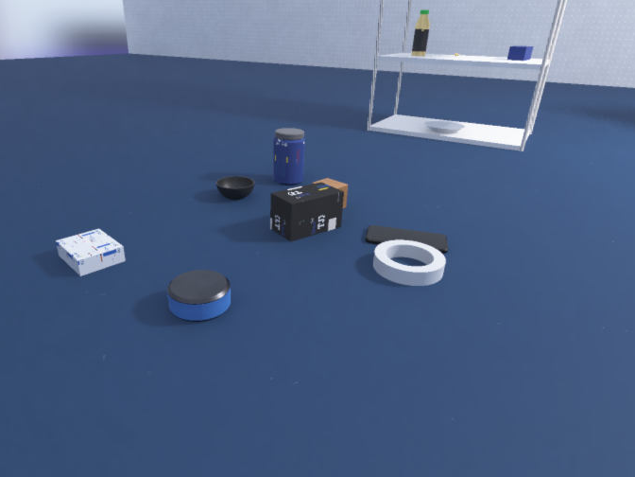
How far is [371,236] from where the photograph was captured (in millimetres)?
826

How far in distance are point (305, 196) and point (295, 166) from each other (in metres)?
0.276

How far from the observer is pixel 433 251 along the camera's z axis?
0.749m

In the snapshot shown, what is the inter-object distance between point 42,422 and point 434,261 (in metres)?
0.565

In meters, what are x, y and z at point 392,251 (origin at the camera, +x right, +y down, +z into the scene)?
(0.127, 0.022, 0.764)

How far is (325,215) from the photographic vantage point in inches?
32.87

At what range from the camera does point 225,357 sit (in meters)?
0.515

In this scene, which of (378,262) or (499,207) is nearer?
(378,262)

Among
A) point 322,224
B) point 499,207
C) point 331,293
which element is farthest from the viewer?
point 499,207

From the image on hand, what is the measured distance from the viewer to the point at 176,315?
1.873ft

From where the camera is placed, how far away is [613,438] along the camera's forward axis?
45.6cm

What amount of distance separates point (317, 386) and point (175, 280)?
0.813ft

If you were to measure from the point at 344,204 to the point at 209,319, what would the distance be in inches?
18.74

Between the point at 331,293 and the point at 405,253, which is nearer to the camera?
the point at 331,293

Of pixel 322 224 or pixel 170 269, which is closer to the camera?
pixel 170 269

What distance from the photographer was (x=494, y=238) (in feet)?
2.853

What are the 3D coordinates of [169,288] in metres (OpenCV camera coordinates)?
(-0.199, 0.067, 0.578)

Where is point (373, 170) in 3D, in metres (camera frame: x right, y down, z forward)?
(0.153, -0.186, 1.232)

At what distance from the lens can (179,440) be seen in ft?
1.335

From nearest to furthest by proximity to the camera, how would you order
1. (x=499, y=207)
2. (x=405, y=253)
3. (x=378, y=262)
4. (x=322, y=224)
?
(x=378, y=262), (x=405, y=253), (x=322, y=224), (x=499, y=207)

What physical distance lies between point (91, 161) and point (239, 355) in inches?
36.89

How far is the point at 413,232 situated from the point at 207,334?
46.0 cm

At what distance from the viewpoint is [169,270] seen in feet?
2.251
